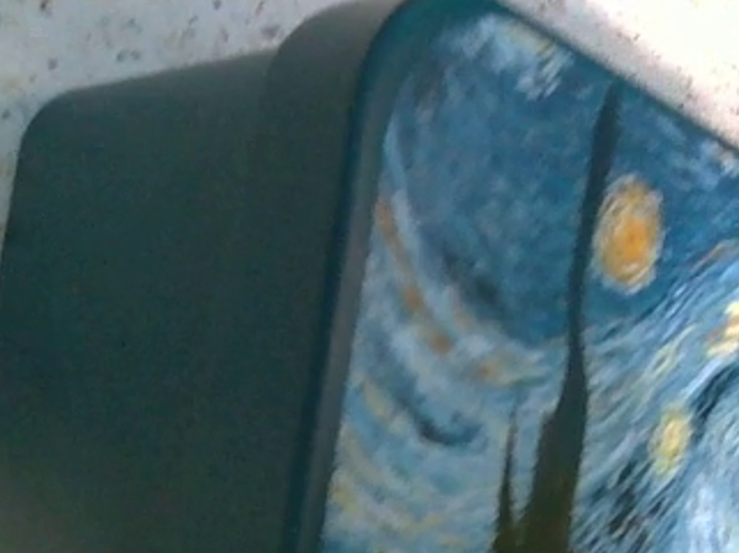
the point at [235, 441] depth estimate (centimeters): 7.6
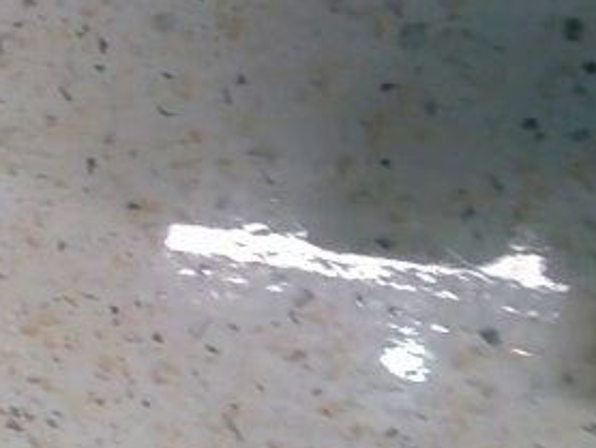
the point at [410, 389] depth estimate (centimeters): 11.9
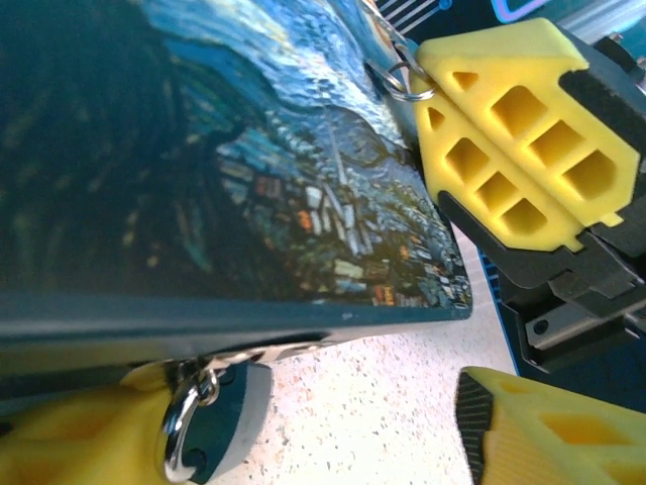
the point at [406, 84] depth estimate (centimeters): 11.6
